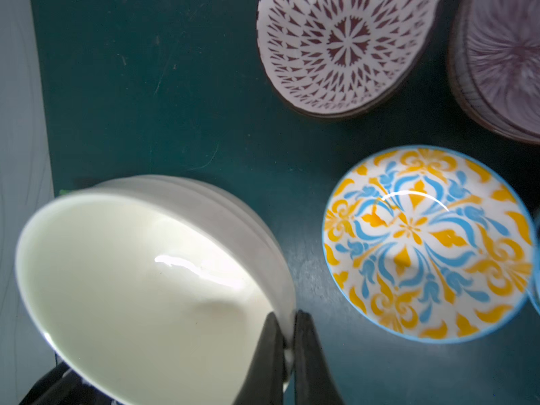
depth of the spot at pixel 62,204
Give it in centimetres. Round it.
The spot at pixel 62,204 appears at a camera distance of 8 cm.
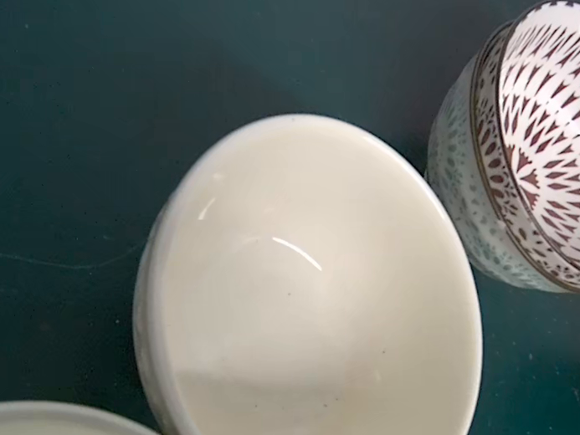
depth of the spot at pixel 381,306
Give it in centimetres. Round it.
The spot at pixel 381,306 appears at a camera distance of 21 cm.
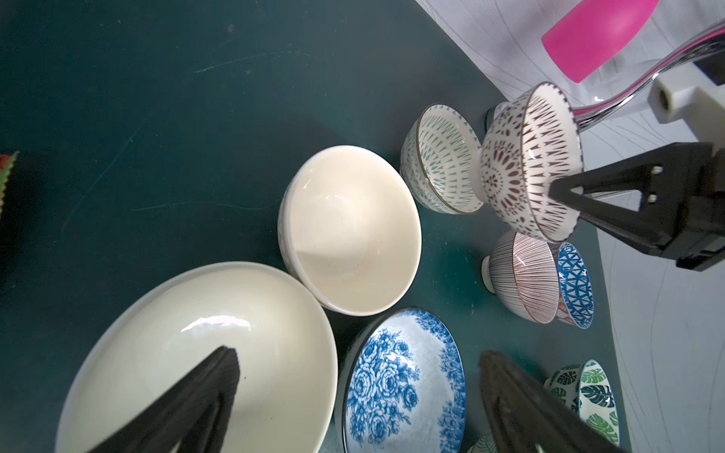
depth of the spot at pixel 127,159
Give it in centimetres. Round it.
The spot at pixel 127,159 appears at a camera distance of 16 cm.
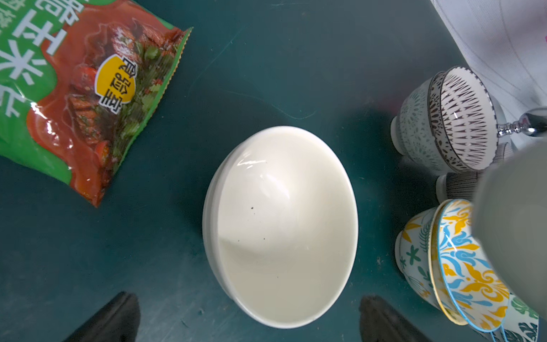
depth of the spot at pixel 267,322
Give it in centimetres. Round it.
The spot at pixel 267,322 appears at a camera distance of 13 cm.
